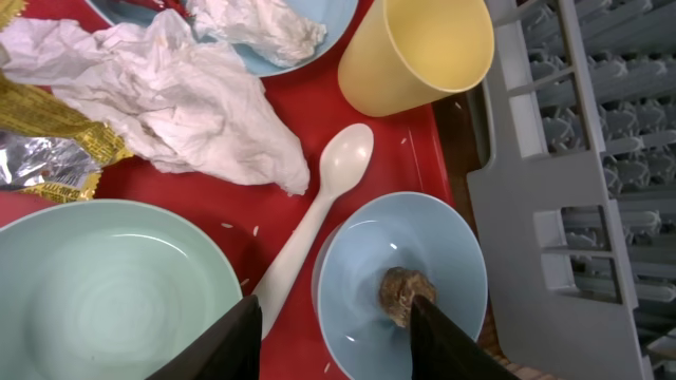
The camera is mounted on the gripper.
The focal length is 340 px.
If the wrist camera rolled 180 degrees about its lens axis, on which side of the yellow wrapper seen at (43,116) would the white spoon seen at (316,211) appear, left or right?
left
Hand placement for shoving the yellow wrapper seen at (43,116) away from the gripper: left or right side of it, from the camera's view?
right
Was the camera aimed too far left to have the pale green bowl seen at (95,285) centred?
no
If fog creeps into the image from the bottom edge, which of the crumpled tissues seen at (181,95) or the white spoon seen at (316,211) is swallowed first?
the white spoon
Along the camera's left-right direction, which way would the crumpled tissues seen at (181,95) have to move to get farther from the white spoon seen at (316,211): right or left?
left
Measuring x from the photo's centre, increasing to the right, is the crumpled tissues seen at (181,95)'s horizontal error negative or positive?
negative
